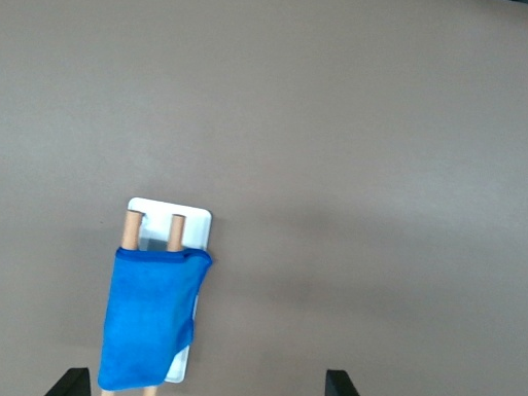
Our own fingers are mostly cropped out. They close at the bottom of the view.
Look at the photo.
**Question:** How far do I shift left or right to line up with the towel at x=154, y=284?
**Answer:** Left 6.9 cm

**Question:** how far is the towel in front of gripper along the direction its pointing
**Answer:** 24.2 cm

